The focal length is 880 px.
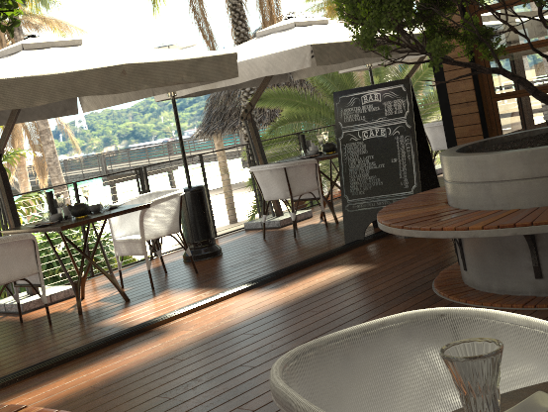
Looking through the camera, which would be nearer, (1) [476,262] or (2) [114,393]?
(2) [114,393]

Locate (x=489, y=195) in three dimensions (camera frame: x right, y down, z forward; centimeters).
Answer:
(125, -6, 517)

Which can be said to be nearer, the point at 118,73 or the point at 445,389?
the point at 445,389

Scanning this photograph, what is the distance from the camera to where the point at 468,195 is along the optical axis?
5330mm

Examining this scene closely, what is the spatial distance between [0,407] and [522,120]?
22.8 ft

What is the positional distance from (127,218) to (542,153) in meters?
4.28

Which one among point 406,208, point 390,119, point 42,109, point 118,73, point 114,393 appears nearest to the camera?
point 114,393

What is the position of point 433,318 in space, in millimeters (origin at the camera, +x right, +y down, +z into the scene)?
(384, 268, 2159)

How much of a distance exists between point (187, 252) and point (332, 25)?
3291mm

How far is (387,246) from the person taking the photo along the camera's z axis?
25.1 ft

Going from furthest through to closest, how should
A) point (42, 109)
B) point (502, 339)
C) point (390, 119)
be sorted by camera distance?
point (42, 109) > point (390, 119) > point (502, 339)

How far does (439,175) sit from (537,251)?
7.45 m

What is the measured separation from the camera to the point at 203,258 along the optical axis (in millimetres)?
8738

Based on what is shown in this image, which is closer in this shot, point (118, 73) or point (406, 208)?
point (406, 208)

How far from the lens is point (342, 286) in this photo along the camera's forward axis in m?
6.36

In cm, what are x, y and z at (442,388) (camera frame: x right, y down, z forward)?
(40, 43, 213)

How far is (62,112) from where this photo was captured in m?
8.86

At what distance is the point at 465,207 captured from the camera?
17.7ft

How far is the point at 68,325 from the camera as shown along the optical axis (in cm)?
678

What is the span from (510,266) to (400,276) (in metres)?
1.27

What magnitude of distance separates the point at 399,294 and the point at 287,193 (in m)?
3.43

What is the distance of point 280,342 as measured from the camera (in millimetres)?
5183

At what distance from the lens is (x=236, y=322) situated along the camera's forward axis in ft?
19.3
